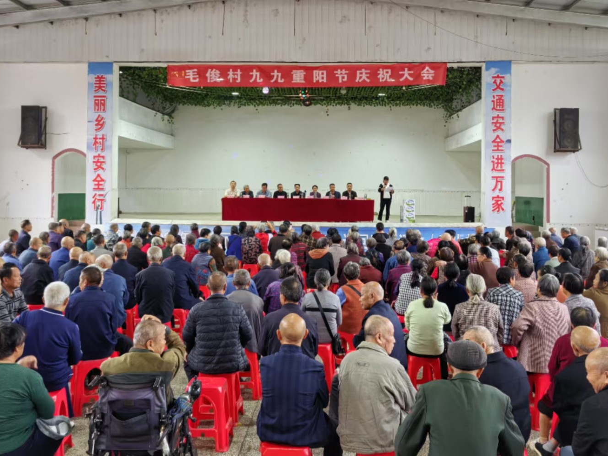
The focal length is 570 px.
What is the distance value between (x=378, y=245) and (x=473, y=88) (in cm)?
966

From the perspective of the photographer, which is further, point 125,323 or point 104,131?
point 104,131

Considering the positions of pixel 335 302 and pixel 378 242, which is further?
pixel 378 242

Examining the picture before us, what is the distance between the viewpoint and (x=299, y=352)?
2.87m

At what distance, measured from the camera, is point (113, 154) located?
12855 millimetres

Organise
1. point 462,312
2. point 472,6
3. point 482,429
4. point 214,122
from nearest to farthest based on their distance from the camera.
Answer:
point 482,429, point 462,312, point 472,6, point 214,122

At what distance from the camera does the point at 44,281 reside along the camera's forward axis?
5.19 m

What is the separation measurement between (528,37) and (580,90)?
1660 millimetres

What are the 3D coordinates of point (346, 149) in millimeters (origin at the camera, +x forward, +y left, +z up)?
(19023, -1417, 2654)

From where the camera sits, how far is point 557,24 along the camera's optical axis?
484 inches

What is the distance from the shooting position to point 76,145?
42.1 feet

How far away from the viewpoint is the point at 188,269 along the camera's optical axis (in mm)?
5746

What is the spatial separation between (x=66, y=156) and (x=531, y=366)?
578 inches

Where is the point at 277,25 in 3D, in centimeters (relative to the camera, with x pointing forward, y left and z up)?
(1250, 59, 447)

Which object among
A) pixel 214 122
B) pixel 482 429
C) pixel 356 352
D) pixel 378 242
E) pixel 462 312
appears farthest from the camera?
pixel 214 122

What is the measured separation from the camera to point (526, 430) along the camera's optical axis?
299 cm

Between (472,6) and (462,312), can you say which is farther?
(472,6)

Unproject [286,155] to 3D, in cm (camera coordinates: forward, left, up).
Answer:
(1914, 60, 245)

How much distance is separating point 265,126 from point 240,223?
35.8 feet

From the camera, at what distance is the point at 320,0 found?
40.8ft

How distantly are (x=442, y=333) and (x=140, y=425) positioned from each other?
2434mm

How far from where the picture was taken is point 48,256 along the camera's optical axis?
544 cm

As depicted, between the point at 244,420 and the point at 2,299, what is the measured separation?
2.01 m
